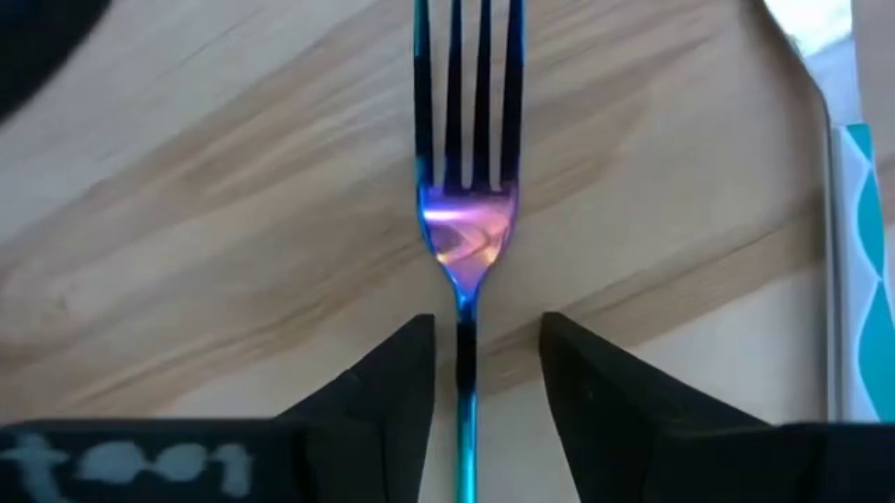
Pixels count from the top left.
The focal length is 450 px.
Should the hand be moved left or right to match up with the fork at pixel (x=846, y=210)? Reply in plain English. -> right
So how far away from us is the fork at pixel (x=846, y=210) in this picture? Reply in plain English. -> 9.7cm from the camera.
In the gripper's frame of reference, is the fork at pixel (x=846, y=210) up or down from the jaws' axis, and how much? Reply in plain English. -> Nudge it 3.1cm up.
